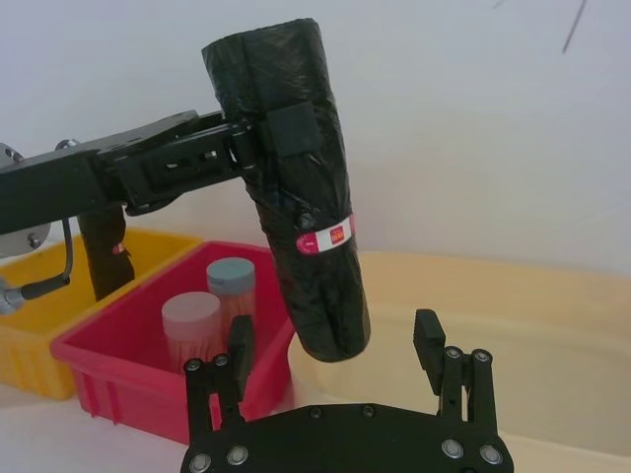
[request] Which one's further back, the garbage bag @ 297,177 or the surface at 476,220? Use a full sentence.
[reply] Of the garbage bag @ 297,177 and the surface at 476,220, the more remote from the camera is the surface at 476,220.
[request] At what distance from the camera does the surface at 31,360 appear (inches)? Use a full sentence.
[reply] Relative to the camera, the surface at 31,360 sits at a depth of 12.6 inches.
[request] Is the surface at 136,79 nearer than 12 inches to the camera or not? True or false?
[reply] false
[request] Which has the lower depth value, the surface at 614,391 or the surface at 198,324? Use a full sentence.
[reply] In the depth comparison of the surface at 614,391 and the surface at 198,324, the closer one is the surface at 198,324.
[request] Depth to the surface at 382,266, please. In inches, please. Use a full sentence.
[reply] The camera is separated from the surface at 382,266 by 18.4 inches.
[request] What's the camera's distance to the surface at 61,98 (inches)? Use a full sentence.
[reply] The surface at 61,98 sits 21.5 inches from the camera.
